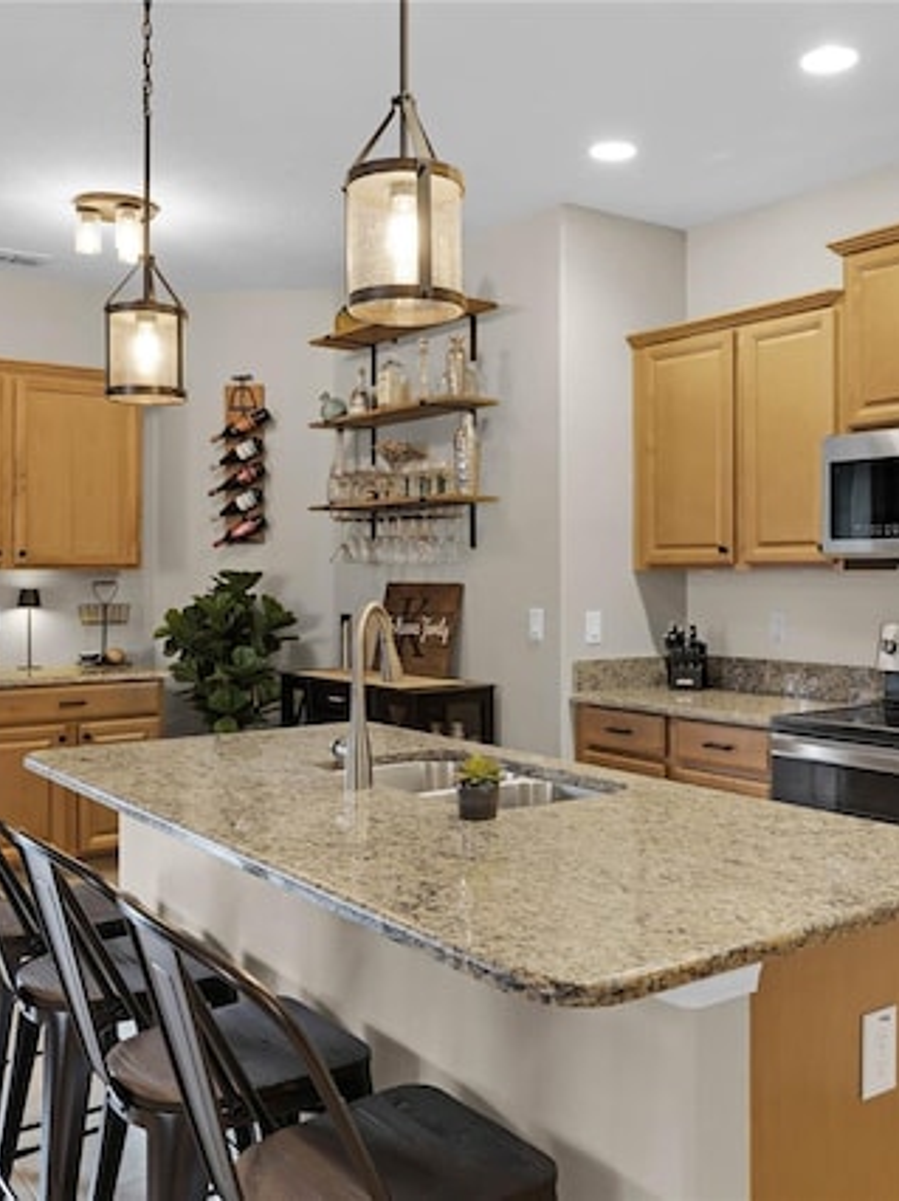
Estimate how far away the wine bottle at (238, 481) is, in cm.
616.0
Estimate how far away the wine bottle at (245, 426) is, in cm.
614.8
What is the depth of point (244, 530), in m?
6.145
